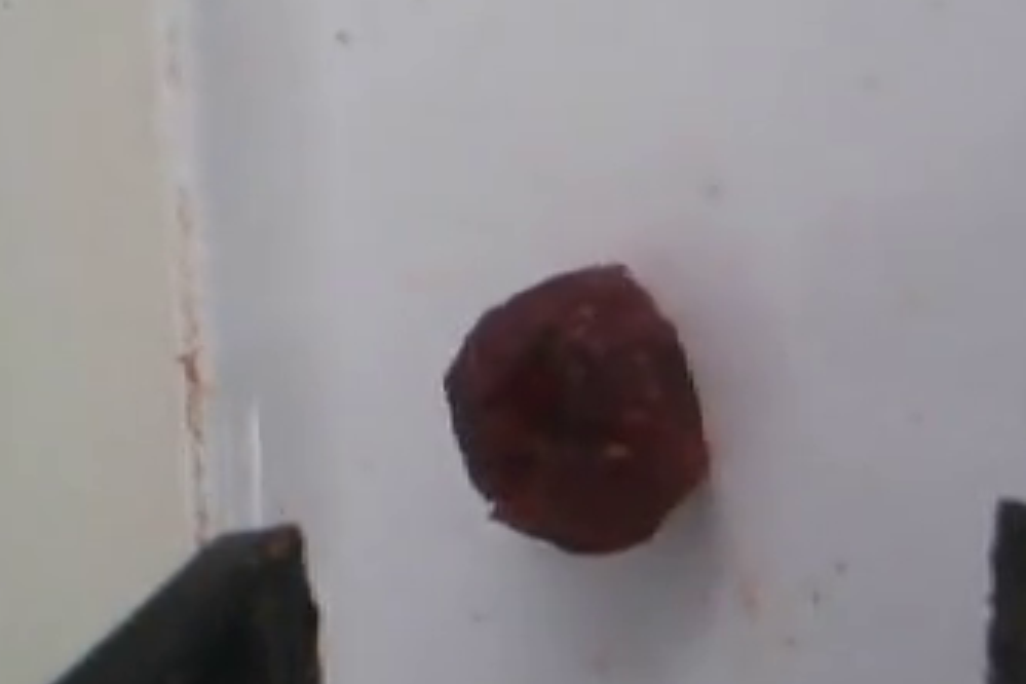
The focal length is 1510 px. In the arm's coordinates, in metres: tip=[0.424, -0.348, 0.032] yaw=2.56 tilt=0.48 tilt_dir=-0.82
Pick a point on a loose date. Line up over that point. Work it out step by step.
Loose date: at (577, 408)
Where the gripper would land: (844, 421)
Error right in the picture ≈ -0.024 m
Error up in the picture ≈ 0.003 m
Picture right, in the arm's axes = (cos(yaw), sin(yaw)) = (cos(2.56), sin(2.56)) = (-0.836, 0.549)
Picture up, in the arm's axes = (-sin(yaw), cos(yaw)) = (-0.549, -0.836)
Move = error right × picture right + error up × picture up = -0.024 × (-0.836, 0.549) + 0.003 × (-0.549, -0.836) = (0.018, -0.016) m
Goal = tip + move = (0.424, -0.348) + (0.018, -0.016) = (0.442, -0.364) m
Length of the move = √(0.018² + (-0.016)²) = 0.024 m
Lined up before the move (within 0.02 m)? 0.024 ≥ 0.02, so no
